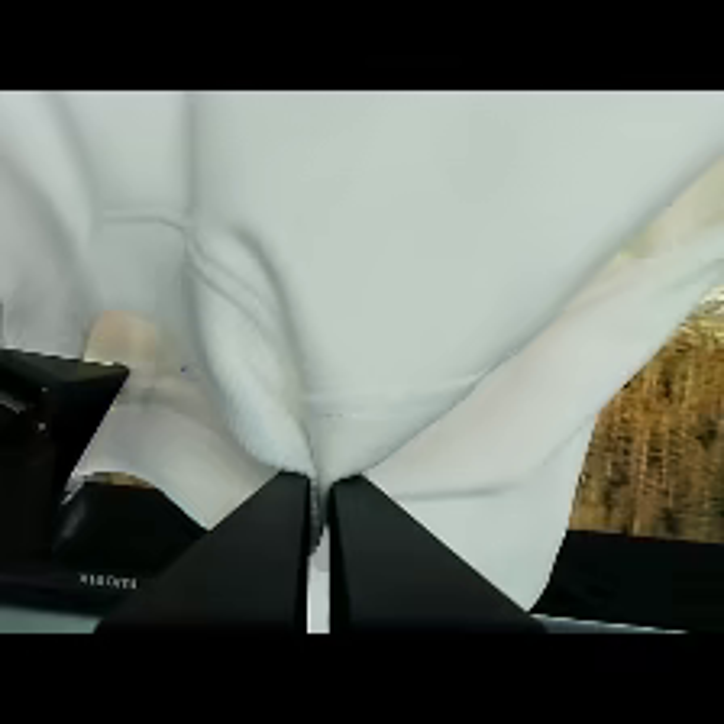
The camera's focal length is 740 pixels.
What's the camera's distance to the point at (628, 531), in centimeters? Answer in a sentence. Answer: The distance between the lens and the point at (628, 531) is 31.6 cm.
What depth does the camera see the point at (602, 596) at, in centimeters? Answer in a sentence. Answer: The point at (602, 596) is at a depth of 31.4 cm.
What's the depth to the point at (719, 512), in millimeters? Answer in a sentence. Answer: From where the picture was taken, the point at (719, 512) is about 310 mm away.
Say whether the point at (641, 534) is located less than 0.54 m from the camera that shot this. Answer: yes
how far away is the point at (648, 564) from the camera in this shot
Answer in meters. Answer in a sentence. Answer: In camera coordinates, the point at (648, 564) has a depth of 0.313 m.
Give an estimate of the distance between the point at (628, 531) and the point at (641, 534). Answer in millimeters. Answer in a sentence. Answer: Between the point at (628, 531) and the point at (641, 534), the distance is 6 mm.
